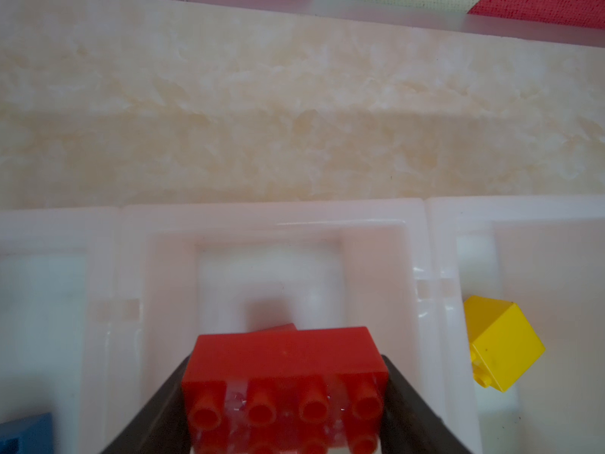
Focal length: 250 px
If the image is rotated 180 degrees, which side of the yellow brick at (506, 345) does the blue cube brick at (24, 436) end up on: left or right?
right
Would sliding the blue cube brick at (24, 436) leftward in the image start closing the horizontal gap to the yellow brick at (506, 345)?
no
